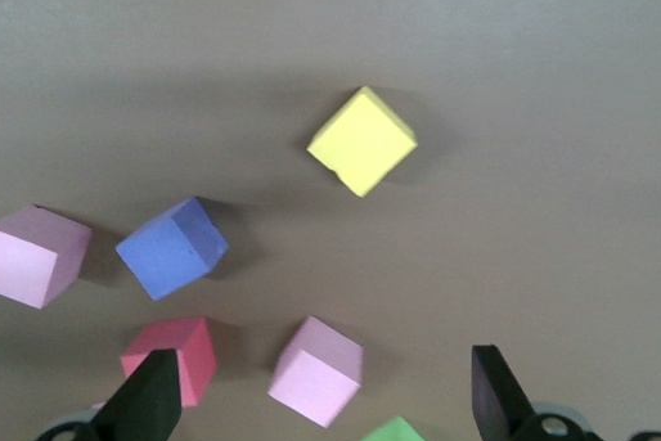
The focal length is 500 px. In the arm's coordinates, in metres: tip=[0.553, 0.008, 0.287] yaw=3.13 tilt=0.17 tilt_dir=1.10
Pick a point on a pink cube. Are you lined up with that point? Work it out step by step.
Pink cube: pixel (185, 336)
Spot straight below the gripper: (364, 169)
Gap right in the image ≈ -0.171 m
Gap up in the image ≈ -0.170 m
Image right, in the arm's axes = (cos(yaw), sin(yaw)) = (cos(3.13), sin(3.13)) = (-1.000, 0.012)
Image up, in the arm's axes = (-sin(yaw), cos(yaw)) = (-0.012, -1.000)
Move = gap right * image right + gap up * image up = -0.171 * (-1.000, 0.012) + (-0.170) * (-0.012, -1.000) = (0.173, 0.168) m
Goal = tip + move = (0.553, 0.008) + (0.173, 0.168) = (0.726, 0.176) m
Length of the move = sqrt(0.173^2 + 0.168^2) = 0.241 m
Lined up (within 0.02 m)? 0.241 >= 0.02, so no
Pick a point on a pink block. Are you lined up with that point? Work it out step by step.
Pink block: pixel (31, 253)
Spot straight below the gripper: (364, 169)
Gap right in the image ≈ -0.287 m
Gap up in the image ≈ -0.076 m
Image right, in the arm's axes = (cos(yaw), sin(yaw)) = (cos(3.13), sin(3.13)) = (-1.000, 0.012)
Image up, in the arm's axes = (-sin(yaw), cos(yaw)) = (-0.012, -1.000)
Move = gap right * image right + gap up * image up = -0.287 * (-1.000, 0.012) + (-0.076) * (-0.012, -1.000) = (0.288, 0.073) m
Goal = tip + move = (0.553, 0.008) + (0.288, 0.073) = (0.841, 0.081) m
Length of the move = sqrt(0.288^2 + 0.073^2) = 0.297 m
Lined up (within 0.02 m)? 0.297 >= 0.02, so no
